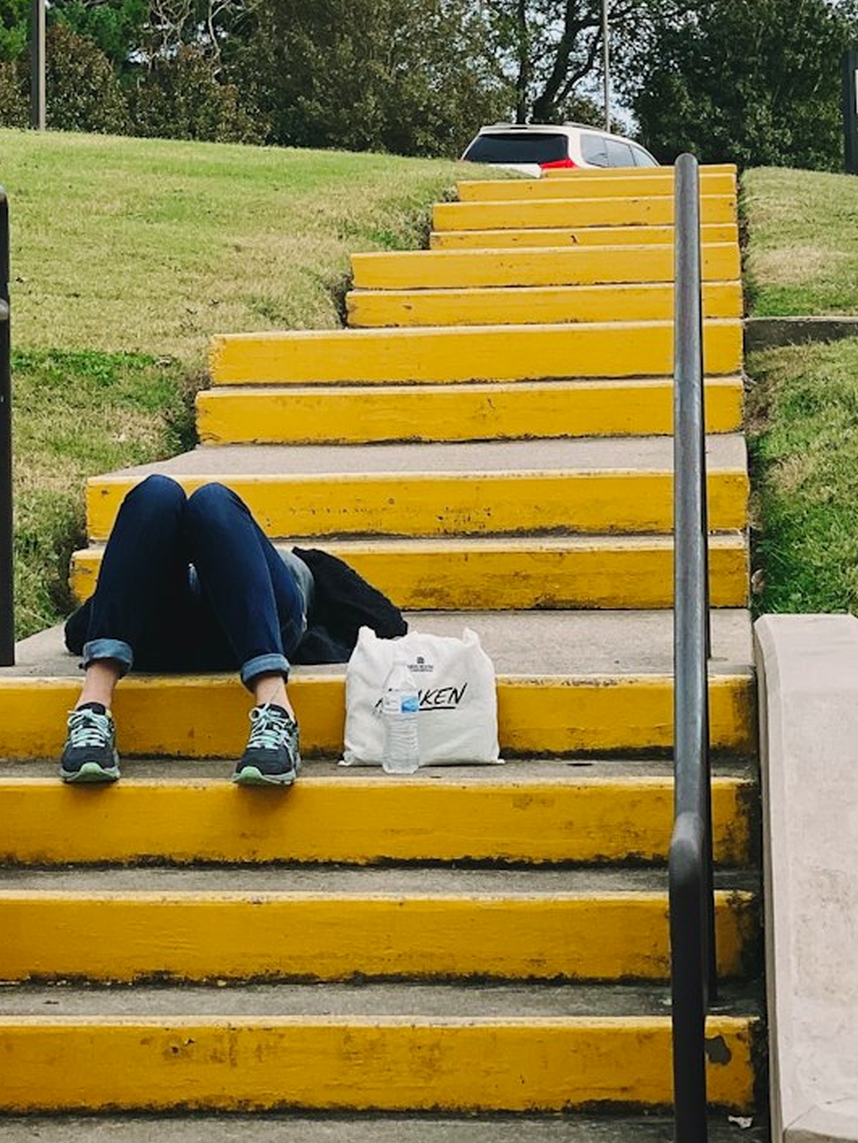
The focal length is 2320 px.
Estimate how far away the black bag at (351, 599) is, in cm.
534.4
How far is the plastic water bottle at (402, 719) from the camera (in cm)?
491.0
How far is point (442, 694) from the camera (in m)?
4.945
